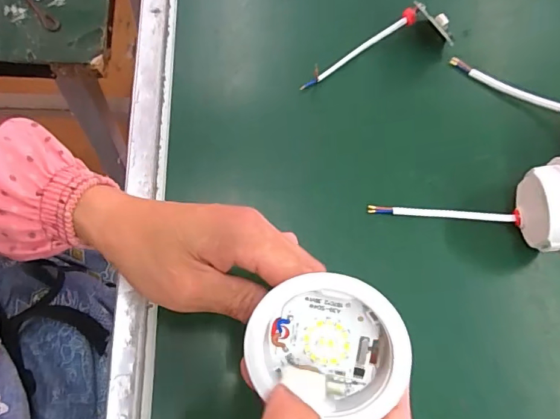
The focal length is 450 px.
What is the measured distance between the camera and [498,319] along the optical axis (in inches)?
14.48

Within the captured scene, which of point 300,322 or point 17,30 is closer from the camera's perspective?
point 300,322

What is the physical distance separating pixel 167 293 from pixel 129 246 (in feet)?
0.11

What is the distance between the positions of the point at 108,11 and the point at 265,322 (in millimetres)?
382

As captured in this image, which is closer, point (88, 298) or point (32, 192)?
point (32, 192)

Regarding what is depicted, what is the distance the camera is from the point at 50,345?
35.4 cm

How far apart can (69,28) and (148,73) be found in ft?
0.37

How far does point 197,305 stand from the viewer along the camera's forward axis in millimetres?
233

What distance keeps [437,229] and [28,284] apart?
349mm

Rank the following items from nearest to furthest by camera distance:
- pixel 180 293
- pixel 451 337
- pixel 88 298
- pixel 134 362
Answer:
pixel 180 293 → pixel 134 362 → pixel 451 337 → pixel 88 298

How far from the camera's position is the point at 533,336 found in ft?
1.20

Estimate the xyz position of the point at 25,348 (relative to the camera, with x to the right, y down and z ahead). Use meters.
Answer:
(-0.207, 0.113, 0.336)

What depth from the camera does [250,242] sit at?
229 mm

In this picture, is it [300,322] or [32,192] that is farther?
[32,192]

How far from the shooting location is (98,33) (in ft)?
1.42

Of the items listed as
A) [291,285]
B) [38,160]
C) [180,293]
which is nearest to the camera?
[291,285]

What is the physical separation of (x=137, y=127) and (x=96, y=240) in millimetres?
155

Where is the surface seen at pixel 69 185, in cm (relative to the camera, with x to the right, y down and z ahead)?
(-12.3, -1.4, 25.0)

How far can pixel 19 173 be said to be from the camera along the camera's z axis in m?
0.25

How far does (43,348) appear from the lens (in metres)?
0.35

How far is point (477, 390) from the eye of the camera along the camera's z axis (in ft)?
1.13

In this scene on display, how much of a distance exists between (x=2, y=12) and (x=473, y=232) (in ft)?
1.56

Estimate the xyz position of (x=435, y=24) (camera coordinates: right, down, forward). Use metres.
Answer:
(0.131, -0.157, 0.417)
